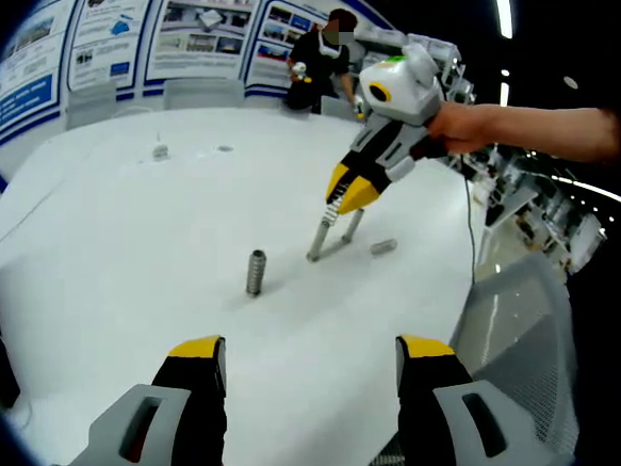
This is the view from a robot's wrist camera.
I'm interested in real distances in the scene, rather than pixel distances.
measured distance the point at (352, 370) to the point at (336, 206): 0.179 m
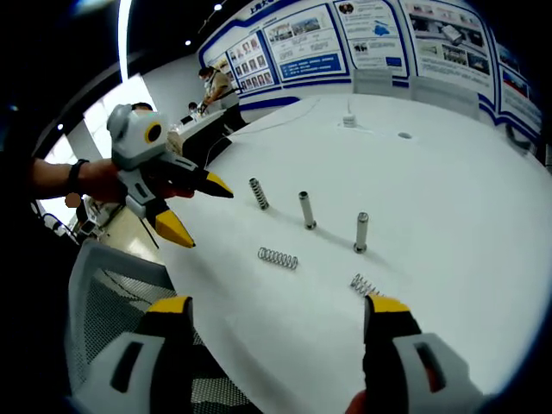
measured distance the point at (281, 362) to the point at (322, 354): 0.041 m
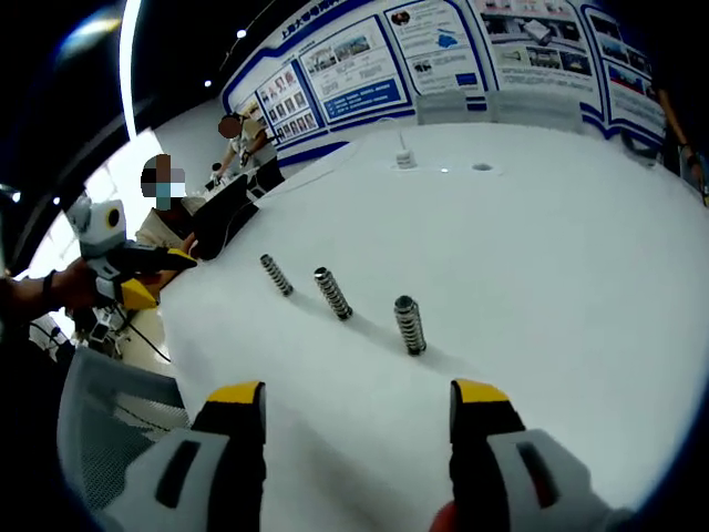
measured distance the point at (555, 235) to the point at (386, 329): 0.228 m
